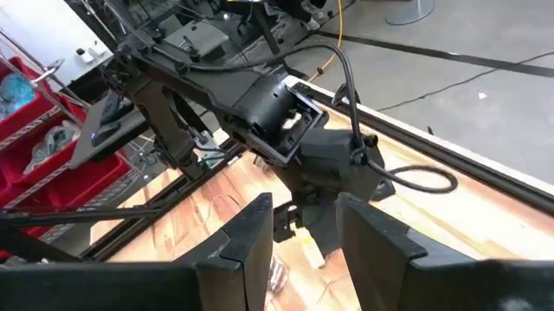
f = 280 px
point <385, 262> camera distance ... 67 mm
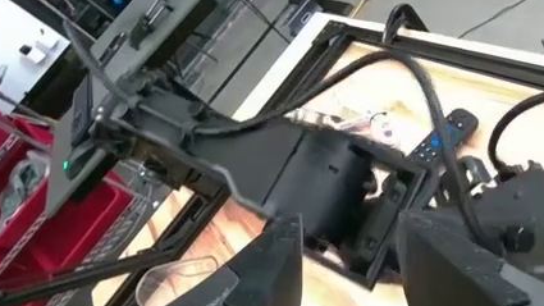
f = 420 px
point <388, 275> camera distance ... 228 mm
